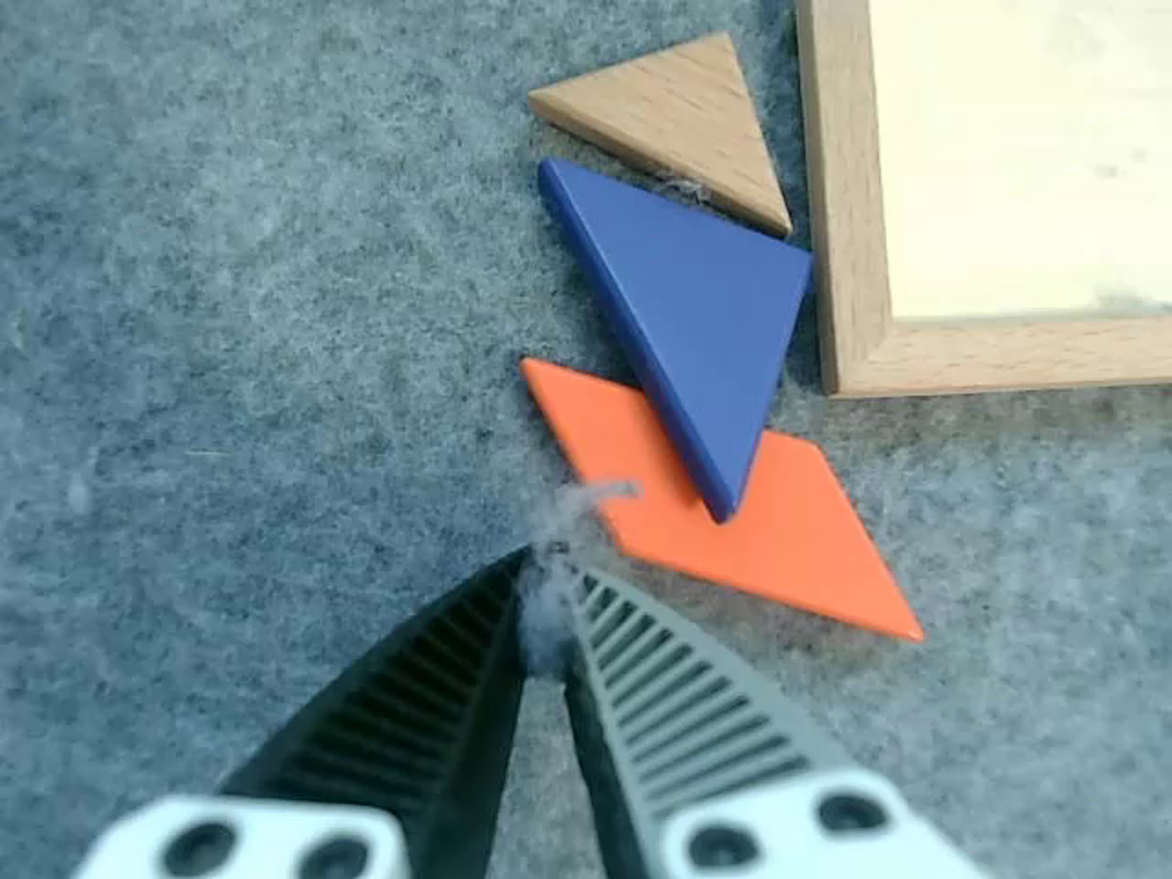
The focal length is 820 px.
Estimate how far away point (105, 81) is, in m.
0.144
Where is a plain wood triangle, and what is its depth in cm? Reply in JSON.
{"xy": [672, 110], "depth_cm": 13.3}
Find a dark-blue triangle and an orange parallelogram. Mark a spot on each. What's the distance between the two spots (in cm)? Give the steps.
Dark-blue triangle: at (702, 293), depth ≈ 12.7 cm
Orange parallelogram: at (795, 548), depth ≈ 12.5 cm
Difference across the image ≈ 4.1 cm
Depth difference = 12.7 - 12.5 = 0.2 cm
Distance = sqrt(difference across the image^2 + depth difference^2) = sqrt(4.1^2 + 0.2^2) = 4.1 cm
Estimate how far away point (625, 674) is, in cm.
9.7
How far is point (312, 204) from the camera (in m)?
0.141
